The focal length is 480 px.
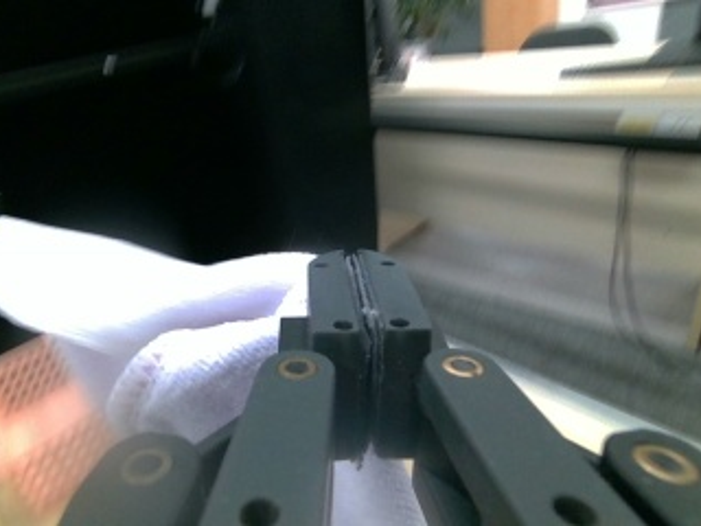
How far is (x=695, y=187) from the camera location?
4.047ft

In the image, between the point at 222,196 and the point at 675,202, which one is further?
the point at 222,196

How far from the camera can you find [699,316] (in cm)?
137.9

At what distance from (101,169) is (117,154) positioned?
0.060 m

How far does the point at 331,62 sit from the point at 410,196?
2.202 feet

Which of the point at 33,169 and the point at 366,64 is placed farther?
the point at 366,64

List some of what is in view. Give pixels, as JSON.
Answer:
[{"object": "white cloth", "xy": [176, 329]}]

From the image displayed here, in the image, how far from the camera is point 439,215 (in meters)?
1.785

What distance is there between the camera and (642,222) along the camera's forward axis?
4.419 ft

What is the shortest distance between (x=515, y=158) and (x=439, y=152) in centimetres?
26.6

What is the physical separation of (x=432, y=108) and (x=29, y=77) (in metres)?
1.012

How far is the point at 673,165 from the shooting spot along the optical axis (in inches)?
48.76

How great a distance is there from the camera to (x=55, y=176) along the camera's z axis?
3.840ft

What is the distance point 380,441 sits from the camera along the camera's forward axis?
3.26 inches

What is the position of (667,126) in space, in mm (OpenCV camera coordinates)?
(568, -247, 908)

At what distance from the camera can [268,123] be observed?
1.242m

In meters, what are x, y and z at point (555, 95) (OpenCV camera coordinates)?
(0.424, -0.350, 1.031)

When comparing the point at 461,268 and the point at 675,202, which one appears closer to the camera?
the point at 675,202
